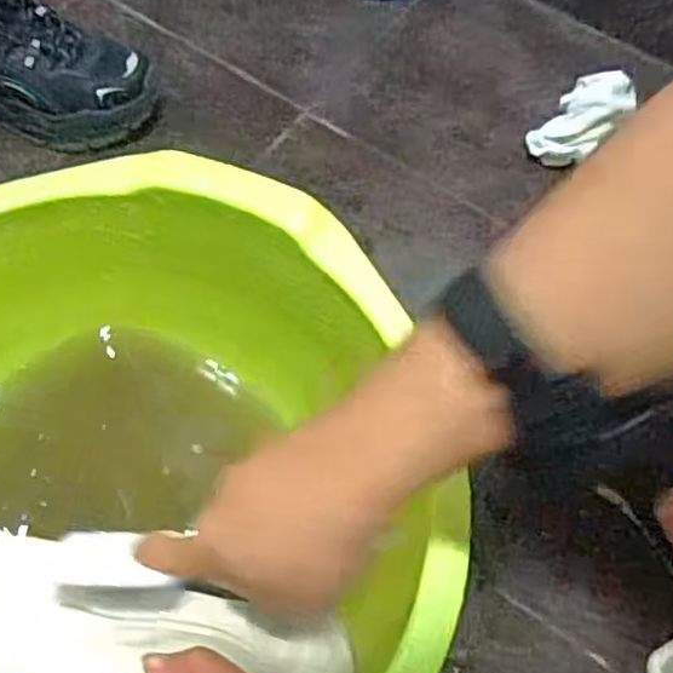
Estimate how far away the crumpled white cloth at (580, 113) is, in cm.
75.9
